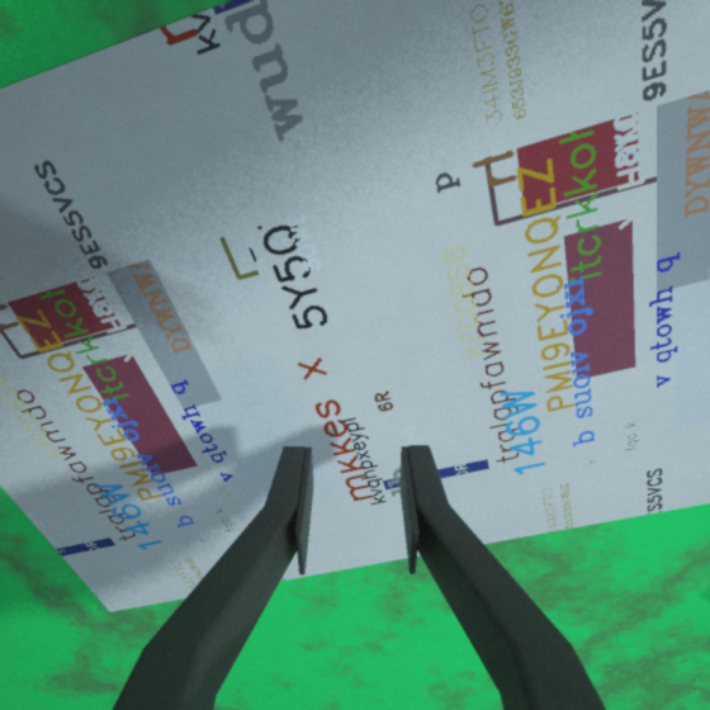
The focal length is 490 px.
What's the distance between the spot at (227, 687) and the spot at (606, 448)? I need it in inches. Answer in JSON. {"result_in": 9.5}
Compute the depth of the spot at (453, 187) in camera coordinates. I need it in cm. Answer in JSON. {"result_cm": 14.1}
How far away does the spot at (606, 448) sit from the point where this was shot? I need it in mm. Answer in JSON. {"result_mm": 186}
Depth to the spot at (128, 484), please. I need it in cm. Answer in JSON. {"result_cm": 19.9}
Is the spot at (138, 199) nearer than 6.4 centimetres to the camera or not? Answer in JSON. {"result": false}
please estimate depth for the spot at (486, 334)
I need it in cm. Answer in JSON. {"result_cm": 16.3}
